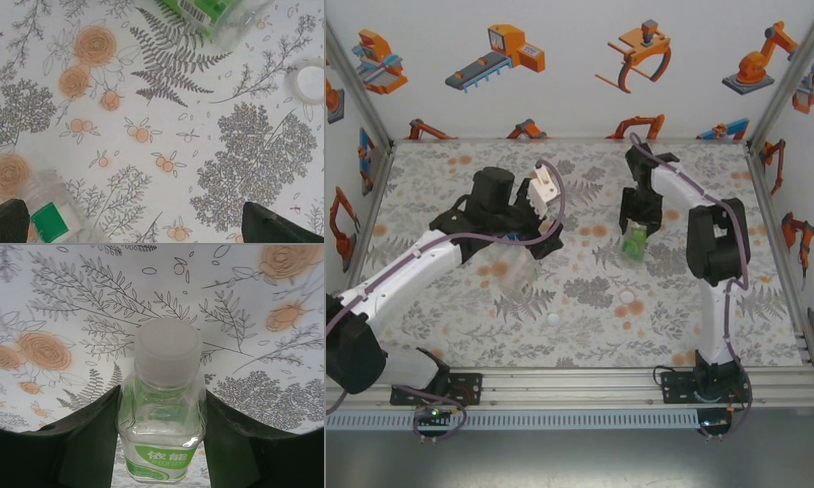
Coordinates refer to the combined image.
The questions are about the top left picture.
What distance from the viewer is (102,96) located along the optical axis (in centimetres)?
35.4

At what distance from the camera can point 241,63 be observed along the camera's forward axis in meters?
0.369

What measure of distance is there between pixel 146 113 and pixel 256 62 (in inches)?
4.52

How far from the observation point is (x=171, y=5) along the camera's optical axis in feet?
1.173

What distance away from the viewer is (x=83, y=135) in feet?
1.129

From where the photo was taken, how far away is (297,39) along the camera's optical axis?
14.87 inches

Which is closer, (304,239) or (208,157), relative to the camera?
(304,239)

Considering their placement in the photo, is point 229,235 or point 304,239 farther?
point 229,235

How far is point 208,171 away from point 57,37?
193 mm

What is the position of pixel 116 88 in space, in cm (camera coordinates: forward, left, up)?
(35.7, 4.3, 3.0)

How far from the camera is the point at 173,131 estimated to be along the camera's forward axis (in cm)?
34.9

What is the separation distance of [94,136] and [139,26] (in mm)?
117

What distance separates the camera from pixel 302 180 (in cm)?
34.4

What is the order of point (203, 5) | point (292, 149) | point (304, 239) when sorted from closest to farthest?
point (304, 239) < point (203, 5) < point (292, 149)

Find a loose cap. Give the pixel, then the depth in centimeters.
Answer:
[314, 81], 36.7 centimeters

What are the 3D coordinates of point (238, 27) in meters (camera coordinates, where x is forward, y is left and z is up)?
(0.345, -0.066, 0.081)

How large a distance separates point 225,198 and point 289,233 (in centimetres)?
23.2

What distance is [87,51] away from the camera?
14.36 inches
